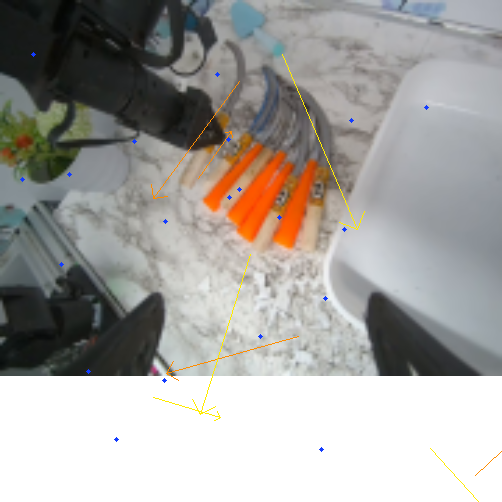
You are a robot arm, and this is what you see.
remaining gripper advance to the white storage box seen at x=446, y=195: 204 millimetres.
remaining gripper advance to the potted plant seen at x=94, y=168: 287 millimetres.
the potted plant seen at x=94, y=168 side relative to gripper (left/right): Left.
